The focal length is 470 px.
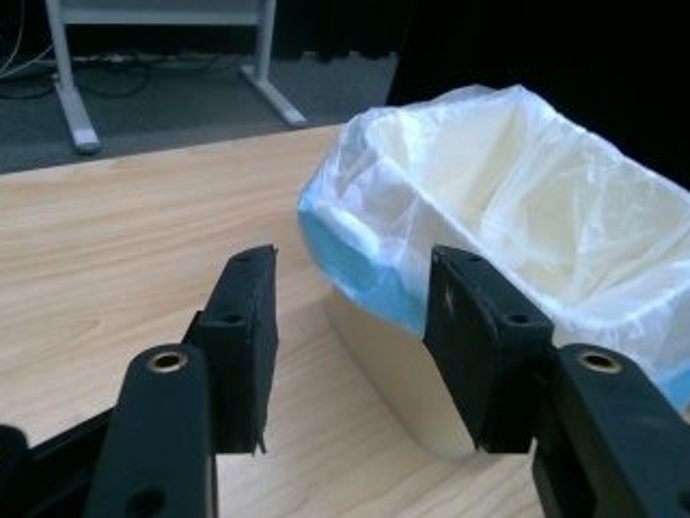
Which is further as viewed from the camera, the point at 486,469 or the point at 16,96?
the point at 16,96

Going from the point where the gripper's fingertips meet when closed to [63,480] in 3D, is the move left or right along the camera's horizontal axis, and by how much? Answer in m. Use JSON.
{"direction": "left", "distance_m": 0.037}

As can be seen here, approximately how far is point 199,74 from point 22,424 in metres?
1.92

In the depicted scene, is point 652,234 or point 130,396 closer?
point 130,396

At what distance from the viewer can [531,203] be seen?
325mm

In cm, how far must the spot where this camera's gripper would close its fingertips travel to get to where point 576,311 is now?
11.0

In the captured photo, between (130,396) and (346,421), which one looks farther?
(346,421)

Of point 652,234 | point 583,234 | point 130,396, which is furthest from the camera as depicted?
point 583,234

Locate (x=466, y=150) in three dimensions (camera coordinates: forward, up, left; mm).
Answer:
(313, 71, -79)

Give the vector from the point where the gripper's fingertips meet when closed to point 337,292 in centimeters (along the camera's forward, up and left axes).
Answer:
(20.9, -1.5, 0.6)

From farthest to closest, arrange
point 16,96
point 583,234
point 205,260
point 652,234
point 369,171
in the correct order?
point 16,96 → point 205,260 → point 583,234 → point 652,234 → point 369,171

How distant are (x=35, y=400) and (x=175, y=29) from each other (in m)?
2.01

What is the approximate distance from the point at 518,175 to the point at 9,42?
6.360 feet

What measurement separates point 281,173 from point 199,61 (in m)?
1.81

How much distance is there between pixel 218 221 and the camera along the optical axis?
382mm

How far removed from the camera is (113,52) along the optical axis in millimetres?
1824

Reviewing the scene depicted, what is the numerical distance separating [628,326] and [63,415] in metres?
0.28

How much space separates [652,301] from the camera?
0.20m

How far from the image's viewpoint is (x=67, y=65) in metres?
1.47

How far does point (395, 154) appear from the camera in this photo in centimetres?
26.2

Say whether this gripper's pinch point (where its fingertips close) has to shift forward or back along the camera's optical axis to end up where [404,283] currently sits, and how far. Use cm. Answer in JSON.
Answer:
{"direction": "forward", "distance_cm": 10.3}

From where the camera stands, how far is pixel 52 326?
0.912 ft

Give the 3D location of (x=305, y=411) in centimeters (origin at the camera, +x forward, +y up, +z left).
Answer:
(28.5, -9.3, 2.5)

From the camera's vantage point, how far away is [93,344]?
10.94 inches

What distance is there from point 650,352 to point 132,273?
0.989ft

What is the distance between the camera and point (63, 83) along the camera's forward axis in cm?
149.7

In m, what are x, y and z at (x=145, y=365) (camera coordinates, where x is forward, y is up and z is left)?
(0.066, -0.016, 0.029)
